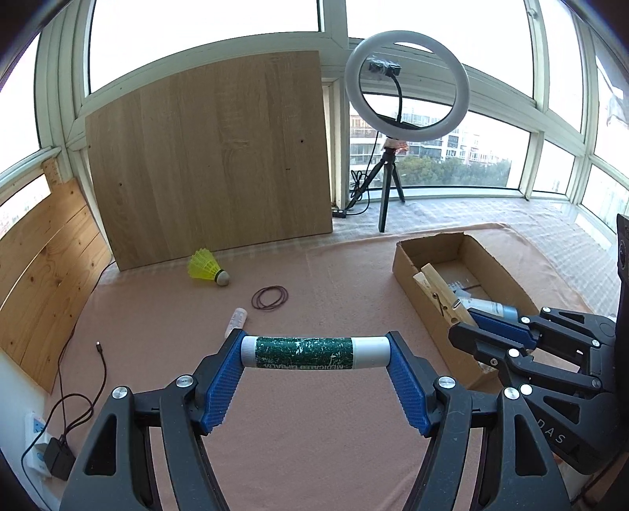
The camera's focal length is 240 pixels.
Find the distance between point 438,397 and the camera. In meters, please.
Approximately 0.07 meters.

What's the additional depth of point 349,185 compared with point 182,283, in meters?
0.15 meters.

Point 282,100 — depth, in meters?
About 0.38 meters from the camera.

How far off is point 440,234 from whoever took this picture, in meters?
Maybe 0.40 meters.

How far from the camera would you say point 282,263 is, in meters?
I'd estimate 0.46 meters.

Depth of point 245,363 from the viewer, in meters?
About 0.10 meters.

